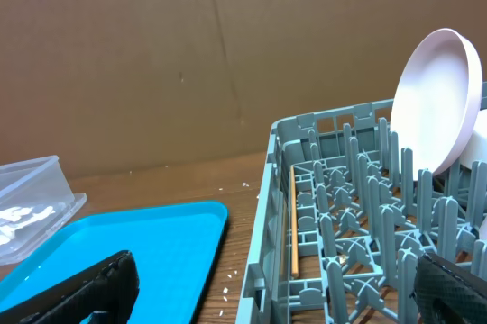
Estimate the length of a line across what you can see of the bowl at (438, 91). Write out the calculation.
True span ≈ 17.1 cm
Edges: (414, 179), (457, 32)
Span in the image = √((457 − 414)² + (179 − 32)²) = 153 px
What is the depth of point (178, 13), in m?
0.53
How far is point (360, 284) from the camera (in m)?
0.26
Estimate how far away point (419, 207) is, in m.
0.31
